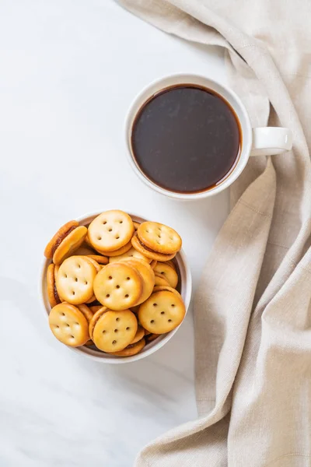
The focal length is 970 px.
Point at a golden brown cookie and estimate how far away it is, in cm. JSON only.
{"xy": [118, 286], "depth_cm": 67.4}
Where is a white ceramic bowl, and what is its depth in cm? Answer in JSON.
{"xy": [151, 345], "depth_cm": 71.0}
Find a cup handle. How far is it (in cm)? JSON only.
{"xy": [270, 141], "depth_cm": 69.8}
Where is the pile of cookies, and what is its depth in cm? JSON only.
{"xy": [113, 283], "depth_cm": 67.3}
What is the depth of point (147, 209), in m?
0.759
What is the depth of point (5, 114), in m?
0.760
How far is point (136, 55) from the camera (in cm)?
76.7
